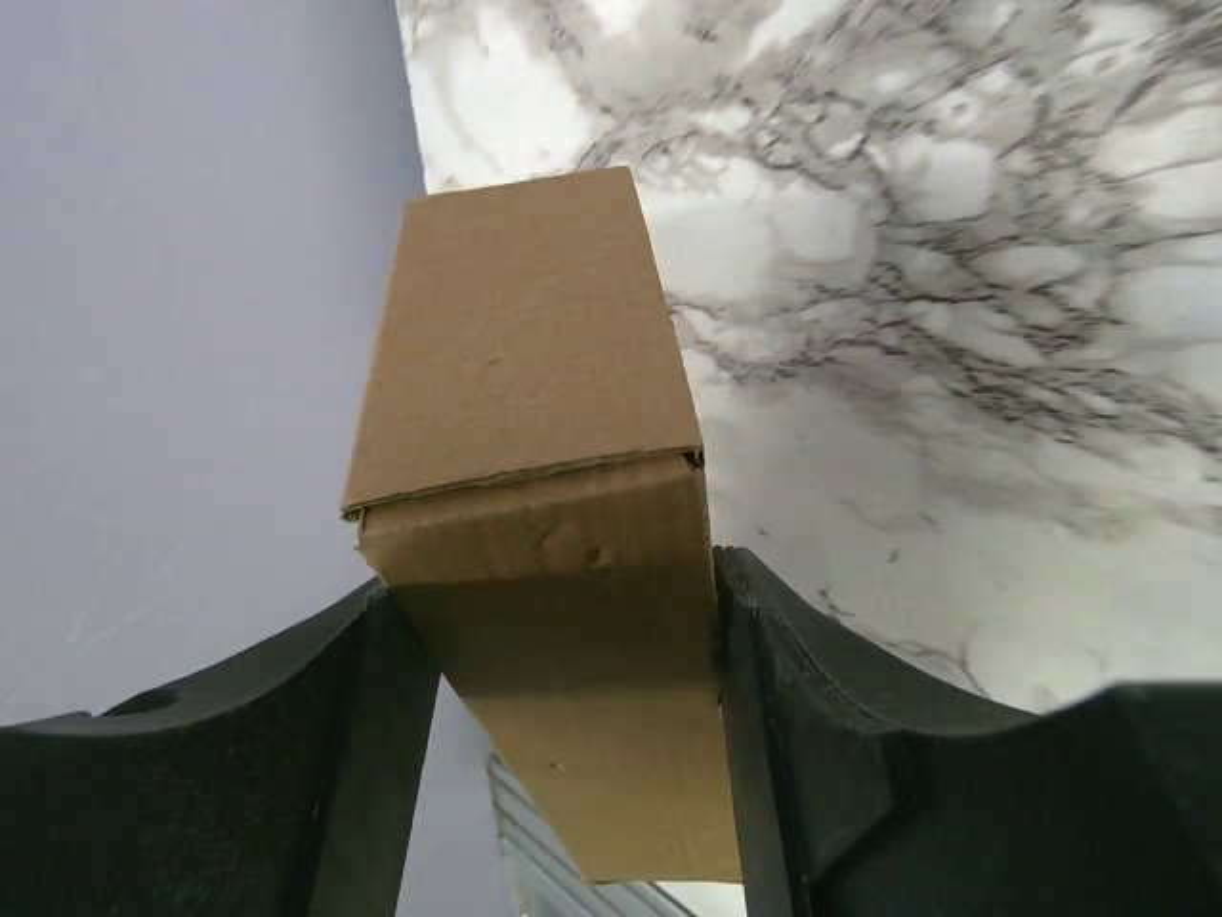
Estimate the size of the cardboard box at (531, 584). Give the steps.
Physical span ≈ 14.5 cm
Endpoints: (497, 189), (553, 826)
Apparent span = √((553 − 497)² + (826 − 189)²) = 639 px
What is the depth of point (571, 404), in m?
0.11
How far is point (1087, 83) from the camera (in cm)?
17.5
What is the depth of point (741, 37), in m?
0.24
